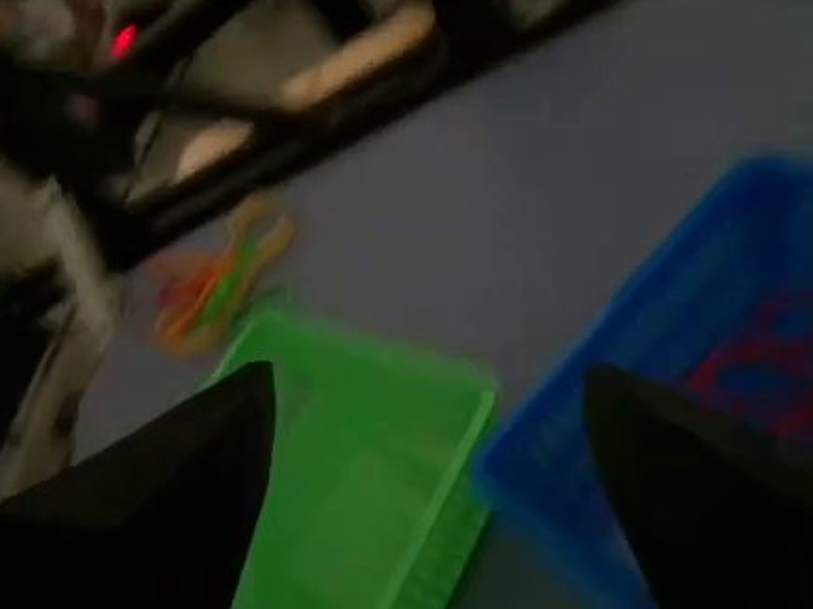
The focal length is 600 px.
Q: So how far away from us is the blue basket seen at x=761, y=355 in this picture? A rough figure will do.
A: 219 millimeters
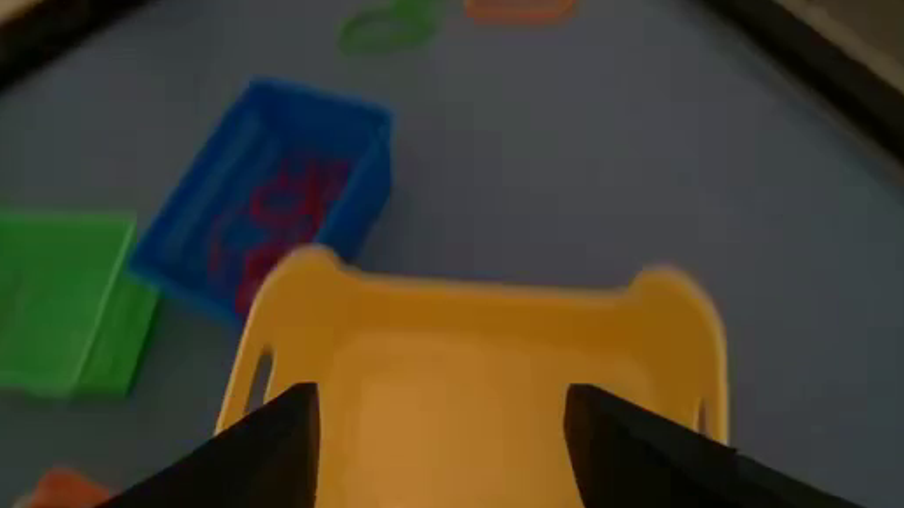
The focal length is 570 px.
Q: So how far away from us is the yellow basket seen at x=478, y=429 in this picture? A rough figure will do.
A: 302 millimeters
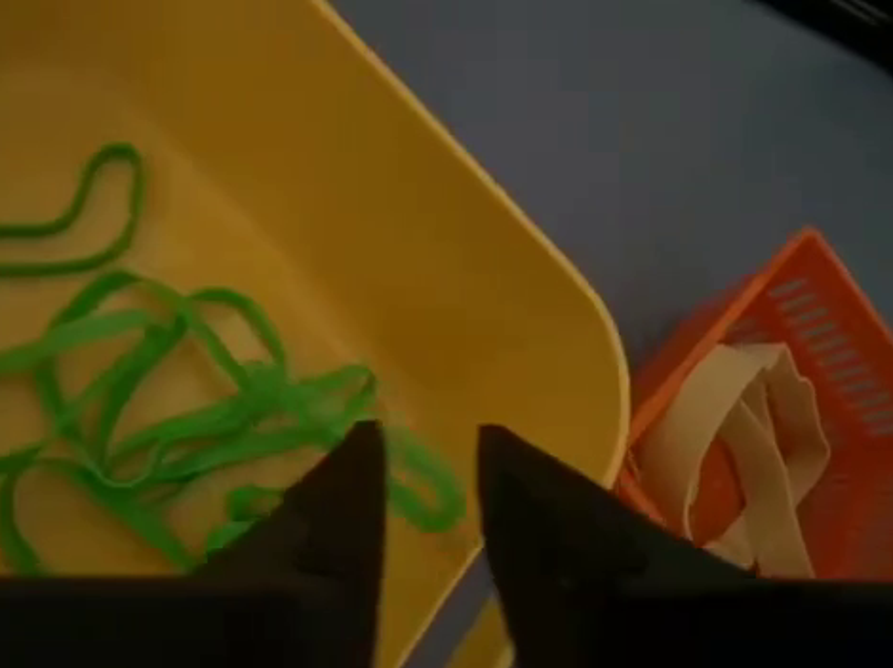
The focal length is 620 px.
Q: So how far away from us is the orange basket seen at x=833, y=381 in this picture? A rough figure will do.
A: 253 millimeters
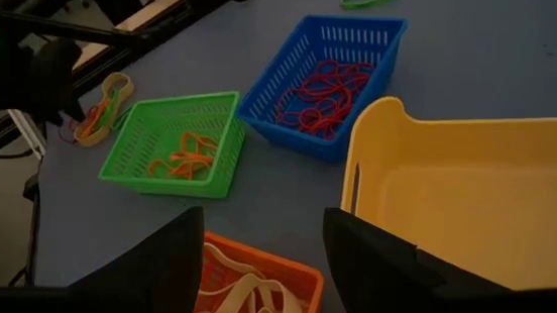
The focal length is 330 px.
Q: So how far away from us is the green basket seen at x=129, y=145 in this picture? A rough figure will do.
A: 401 millimeters
